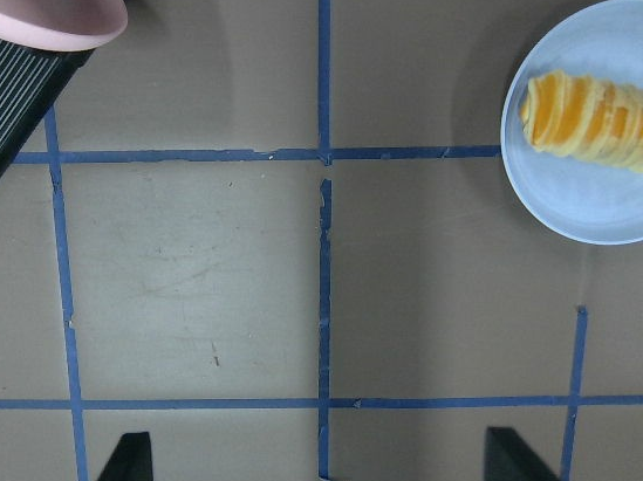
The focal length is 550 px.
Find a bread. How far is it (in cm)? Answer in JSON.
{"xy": [590, 117], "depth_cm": 44.9}
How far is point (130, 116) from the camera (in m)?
0.476
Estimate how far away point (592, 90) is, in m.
0.449
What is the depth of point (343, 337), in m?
0.525
